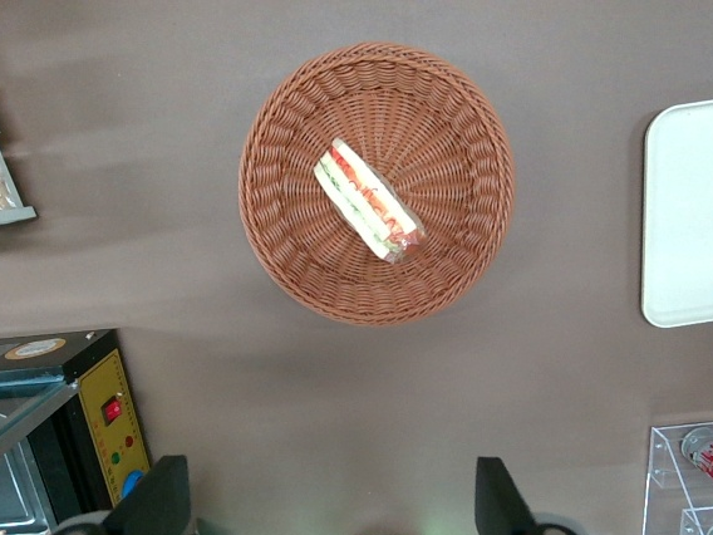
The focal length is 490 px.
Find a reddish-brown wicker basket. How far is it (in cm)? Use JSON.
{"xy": [401, 106], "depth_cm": 53.1}
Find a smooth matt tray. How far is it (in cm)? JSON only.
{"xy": [708, 150], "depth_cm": 55.8}
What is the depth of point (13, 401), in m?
0.499
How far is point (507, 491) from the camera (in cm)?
12.4
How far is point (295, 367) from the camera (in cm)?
63.6
